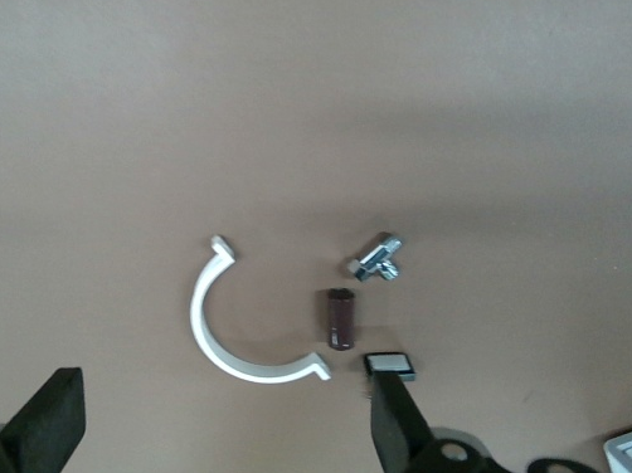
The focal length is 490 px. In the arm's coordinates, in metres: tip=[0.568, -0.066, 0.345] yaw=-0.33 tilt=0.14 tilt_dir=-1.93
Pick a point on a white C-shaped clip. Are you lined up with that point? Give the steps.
White C-shaped clip: at (213, 351)
Going straight down, the gripper lands at: (249, 197)
Offset right in the image: about -0.044 m
Offset up in the image: about -0.171 m
Image right, in the arm's axes = (cos(yaw), sin(yaw)) = (cos(-0.33), sin(-0.33)) = (0.946, -0.324)
Image up, in the arm's axes = (-sin(yaw), cos(yaw)) = (0.324, 0.946)
Move = offset right * image right + offset up * image up = -0.044 * (0.946, -0.324) + (-0.171) * (0.324, 0.946) = (-0.097, -0.148) m
New position = tip + move = (0.568, -0.066) + (-0.097, -0.148) = (0.471, -0.214) m
Distance to move = sqrt((-0.097)^2 + (-0.148)^2) = 0.177 m
Lined up (within 0.02 m)? 0.177 >= 0.02, so no
